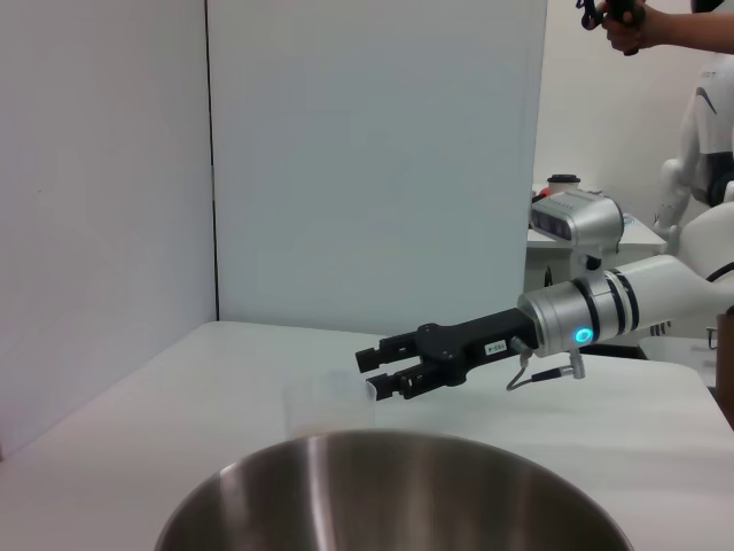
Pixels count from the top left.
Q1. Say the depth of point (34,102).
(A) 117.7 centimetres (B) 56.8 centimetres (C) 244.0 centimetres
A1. (B)

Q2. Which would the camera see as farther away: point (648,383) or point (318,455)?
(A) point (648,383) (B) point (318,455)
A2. (A)

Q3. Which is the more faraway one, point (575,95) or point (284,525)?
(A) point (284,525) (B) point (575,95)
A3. (B)

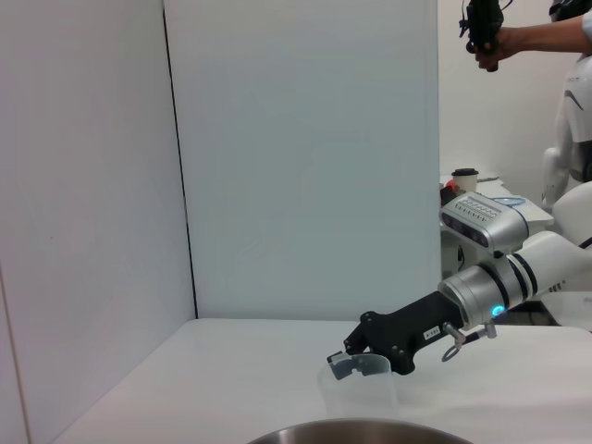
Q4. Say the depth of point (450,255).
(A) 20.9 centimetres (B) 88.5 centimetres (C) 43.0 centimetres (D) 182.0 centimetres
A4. (D)

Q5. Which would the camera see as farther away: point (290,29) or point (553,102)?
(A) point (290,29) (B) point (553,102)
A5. (B)

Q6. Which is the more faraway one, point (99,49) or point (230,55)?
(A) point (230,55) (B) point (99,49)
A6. (A)

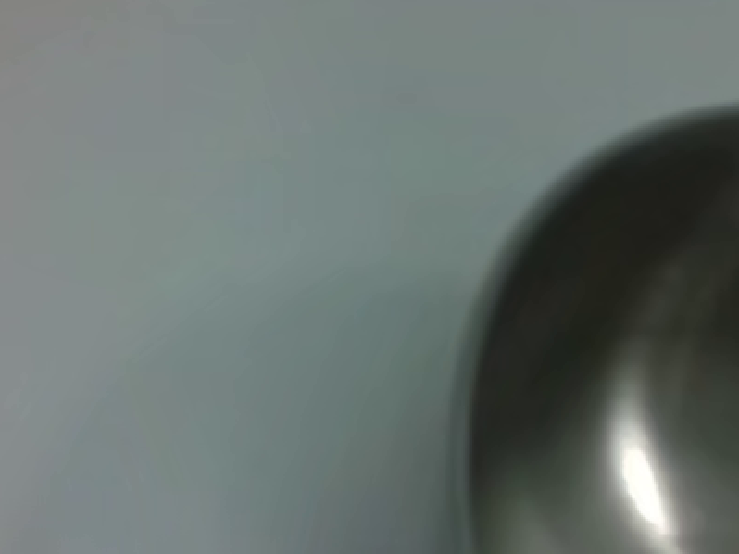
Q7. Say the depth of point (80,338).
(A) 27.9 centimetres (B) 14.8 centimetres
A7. (A)

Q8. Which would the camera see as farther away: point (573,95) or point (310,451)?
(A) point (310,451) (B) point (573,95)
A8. (B)

